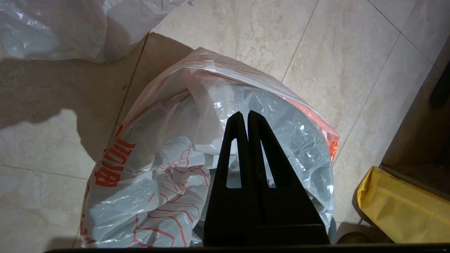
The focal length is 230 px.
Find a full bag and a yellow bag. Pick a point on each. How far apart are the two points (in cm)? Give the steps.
Full bag: pixel (53, 28), depth ≈ 30.1 cm
Yellow bag: pixel (400, 207), depth ≈ 66.0 cm
Offset in the image plane ≈ 82.5 cm
Depth offset = 66.0 − 30.1 = 35.9 cm
Distance = √(offset in the image plane² + depth offset²) = √(82.5² + 35.9²) = 90.0 cm
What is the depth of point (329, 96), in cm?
59.8
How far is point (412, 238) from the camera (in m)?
0.625
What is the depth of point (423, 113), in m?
0.770
